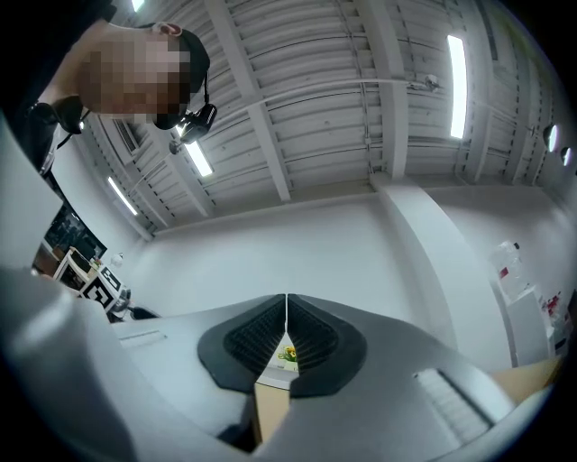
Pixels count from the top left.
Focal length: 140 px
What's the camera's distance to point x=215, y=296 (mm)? About 1348 mm.
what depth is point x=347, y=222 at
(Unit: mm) 1456 mm, roughly.
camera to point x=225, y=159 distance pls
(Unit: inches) It's roughly 67 in from the lens.
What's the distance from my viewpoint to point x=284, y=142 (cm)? 154 cm from the camera.
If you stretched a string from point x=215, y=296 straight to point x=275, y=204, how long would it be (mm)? Just about 1405 mm.
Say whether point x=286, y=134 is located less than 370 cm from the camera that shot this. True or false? true
